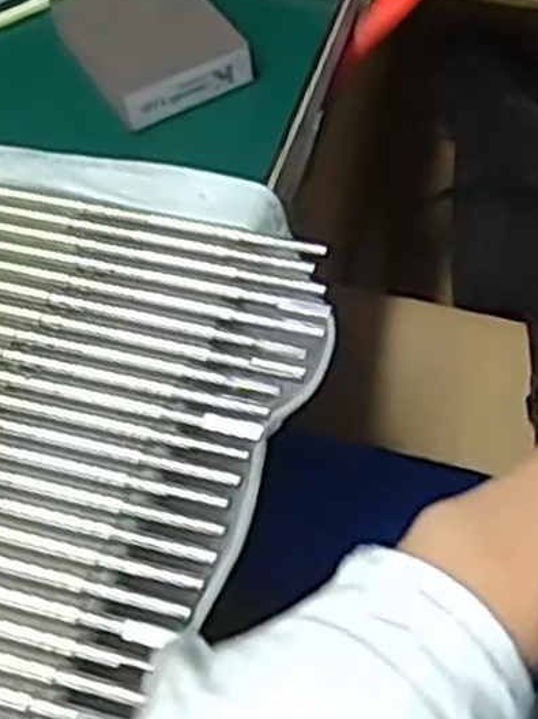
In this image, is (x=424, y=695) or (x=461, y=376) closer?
(x=424, y=695)

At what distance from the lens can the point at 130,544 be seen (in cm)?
38.4

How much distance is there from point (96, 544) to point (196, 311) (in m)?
0.104

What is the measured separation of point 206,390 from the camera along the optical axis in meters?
0.417

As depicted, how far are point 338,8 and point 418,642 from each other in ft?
1.253

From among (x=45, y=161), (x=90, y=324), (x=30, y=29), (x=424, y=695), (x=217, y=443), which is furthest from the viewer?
(x=30, y=29)

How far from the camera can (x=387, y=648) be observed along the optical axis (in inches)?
11.13

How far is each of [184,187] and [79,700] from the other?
22.3cm

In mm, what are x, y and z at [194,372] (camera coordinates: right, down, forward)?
(-29, 4, 424)

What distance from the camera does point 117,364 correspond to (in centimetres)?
43.0

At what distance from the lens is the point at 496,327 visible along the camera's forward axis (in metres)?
0.661

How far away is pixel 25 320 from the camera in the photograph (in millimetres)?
448

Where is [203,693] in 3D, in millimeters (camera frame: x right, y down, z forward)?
(-16, 83, 287)

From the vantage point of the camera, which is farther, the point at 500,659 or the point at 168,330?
the point at 168,330

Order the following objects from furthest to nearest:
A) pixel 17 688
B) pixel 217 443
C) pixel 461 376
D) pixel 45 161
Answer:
1. pixel 461 376
2. pixel 45 161
3. pixel 217 443
4. pixel 17 688

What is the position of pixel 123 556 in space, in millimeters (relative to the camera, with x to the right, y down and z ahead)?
(-49, 66, 381)

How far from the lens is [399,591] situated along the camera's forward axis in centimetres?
29.7

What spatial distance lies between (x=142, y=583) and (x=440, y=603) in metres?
0.120

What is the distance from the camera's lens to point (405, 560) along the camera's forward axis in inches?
12.03

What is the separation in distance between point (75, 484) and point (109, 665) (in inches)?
2.70

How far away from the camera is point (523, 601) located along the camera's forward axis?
11.73 inches

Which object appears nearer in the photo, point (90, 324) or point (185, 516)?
point (185, 516)

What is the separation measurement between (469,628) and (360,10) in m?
0.387
